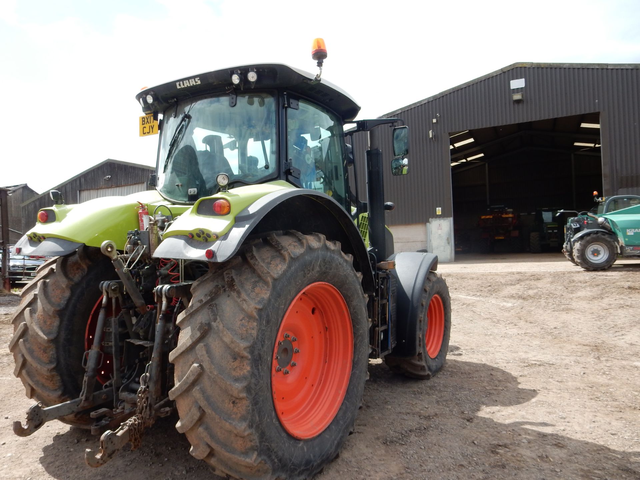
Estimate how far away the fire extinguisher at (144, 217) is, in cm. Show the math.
Edges: (142, 203), (144, 230)
True span ≈ 17.6 cm
Apparent span = √((144 − 142)² + (230 − 203)²) = 27 px
Focal length ≈ 460 px
Distance from the camera = focal length × true span ÷ apparent span = 460 × 17.6 ÷ 27 = 299.9 cm
